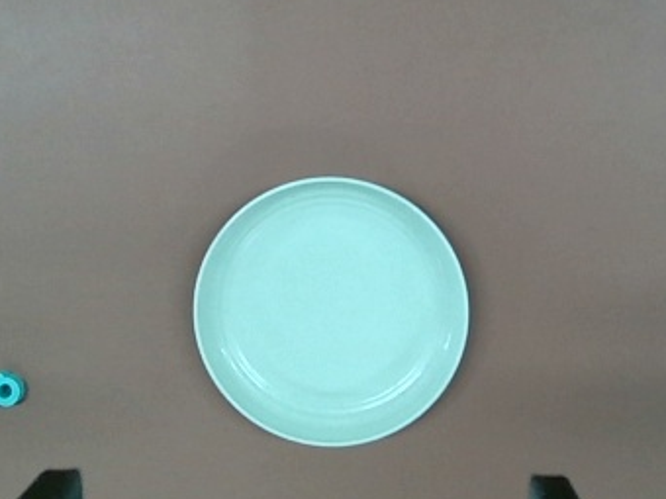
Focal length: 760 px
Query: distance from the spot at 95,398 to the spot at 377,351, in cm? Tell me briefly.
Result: 22.3 centimeters
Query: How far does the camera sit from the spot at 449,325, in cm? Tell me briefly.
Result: Its depth is about 55.2 centimeters.
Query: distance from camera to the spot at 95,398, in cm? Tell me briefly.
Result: Depth: 60.1 centimeters.
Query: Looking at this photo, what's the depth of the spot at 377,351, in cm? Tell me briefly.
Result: Approximately 56.9 centimeters.
